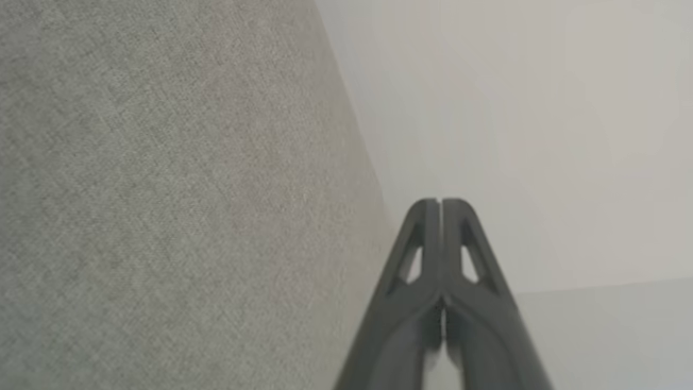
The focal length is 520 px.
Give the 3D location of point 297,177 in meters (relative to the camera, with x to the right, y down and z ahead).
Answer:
(-0.028, -0.010, 0.315)

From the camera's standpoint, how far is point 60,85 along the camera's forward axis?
18.1 centimetres

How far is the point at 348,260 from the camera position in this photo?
0.369 meters

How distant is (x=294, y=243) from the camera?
0.303m

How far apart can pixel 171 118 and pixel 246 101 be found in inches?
2.30

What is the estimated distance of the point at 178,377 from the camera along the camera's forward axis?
21.6 cm

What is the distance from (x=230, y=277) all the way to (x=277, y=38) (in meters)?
0.146

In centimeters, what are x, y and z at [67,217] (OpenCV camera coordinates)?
(-8.5, 0.6, 18.1)

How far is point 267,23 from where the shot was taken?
0.305 m

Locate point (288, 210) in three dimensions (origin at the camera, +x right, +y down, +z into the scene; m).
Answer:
(-0.031, 0.008, 0.301)

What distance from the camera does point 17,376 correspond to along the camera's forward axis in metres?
0.166

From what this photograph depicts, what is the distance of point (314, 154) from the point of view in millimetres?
338

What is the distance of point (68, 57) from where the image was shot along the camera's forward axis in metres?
0.185

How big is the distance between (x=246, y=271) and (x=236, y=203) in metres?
0.031

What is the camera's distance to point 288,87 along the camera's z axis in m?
0.319

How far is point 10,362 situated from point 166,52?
0.397ft
